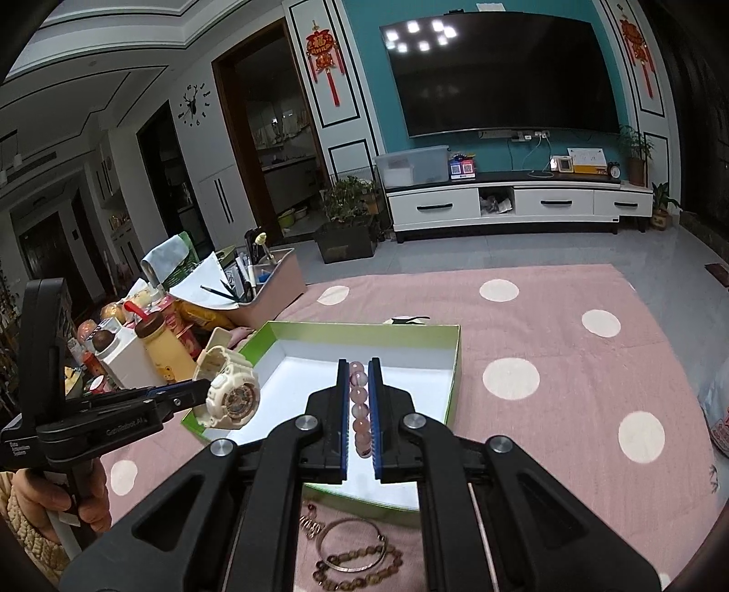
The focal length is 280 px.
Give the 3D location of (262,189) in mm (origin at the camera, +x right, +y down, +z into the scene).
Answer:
(-1000, -1092, 2604)

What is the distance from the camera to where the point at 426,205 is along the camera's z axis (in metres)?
1.72

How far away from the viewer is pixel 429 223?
1784 millimetres

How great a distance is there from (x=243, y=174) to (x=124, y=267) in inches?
95.95

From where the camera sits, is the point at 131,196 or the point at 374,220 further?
the point at 131,196

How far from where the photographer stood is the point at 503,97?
4.457 feet

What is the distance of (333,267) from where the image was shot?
1.88 metres

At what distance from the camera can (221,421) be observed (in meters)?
0.16

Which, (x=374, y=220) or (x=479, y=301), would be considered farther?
(x=374, y=220)

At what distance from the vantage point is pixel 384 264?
1.73m

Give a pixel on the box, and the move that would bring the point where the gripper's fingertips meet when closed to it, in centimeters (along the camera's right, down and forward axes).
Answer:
(453, 378), offset (8.2, 3.8, 10.5)

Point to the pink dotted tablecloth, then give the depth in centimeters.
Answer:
(569, 387), 24.9 centimeters

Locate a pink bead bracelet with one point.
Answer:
(359, 409)

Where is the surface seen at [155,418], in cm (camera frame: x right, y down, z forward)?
(-11.7, 7.0, 11.7)

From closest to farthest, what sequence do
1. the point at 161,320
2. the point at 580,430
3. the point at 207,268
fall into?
the point at 580,430
the point at 161,320
the point at 207,268

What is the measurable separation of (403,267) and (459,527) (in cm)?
163.0

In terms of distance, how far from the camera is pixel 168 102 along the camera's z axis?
2.12 m

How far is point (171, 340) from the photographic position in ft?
1.31

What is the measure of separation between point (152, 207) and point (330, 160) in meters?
2.62

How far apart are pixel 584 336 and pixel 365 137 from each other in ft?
6.62
